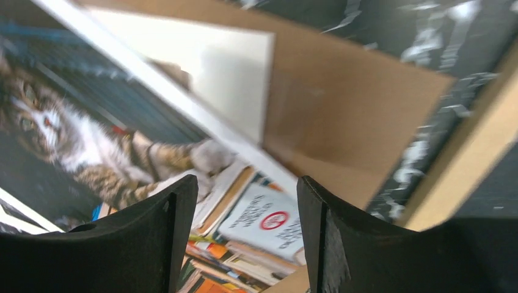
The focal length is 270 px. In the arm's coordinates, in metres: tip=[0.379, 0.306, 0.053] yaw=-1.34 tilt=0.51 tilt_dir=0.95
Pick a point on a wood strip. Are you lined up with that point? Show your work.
Wood strip: pixel (482, 140)
Spot straight below the gripper: (262, 155)
Error right in the image ≈ 0.110 m
Error up in the image ≈ 0.032 m
Image right, in the arm's axes = (cos(yaw), sin(yaw)) = (cos(-1.34), sin(-1.34)) = (0.229, -0.973)
Image up, in the arm's axes = (-sin(yaw), cos(yaw)) = (0.973, 0.229)
Move = error right × image right + error up × image up = 0.110 × (0.229, -0.973) + 0.032 × (0.973, 0.229) = (0.056, -0.100) m
New position = tip + move = (0.379, 0.306) + (0.056, -0.100) = (0.435, 0.206) m
Distance to move = √(0.056² + (-0.100)²) = 0.115 m
Lined up (within 0.02 m)? 0.115 ≥ 0.02, so no
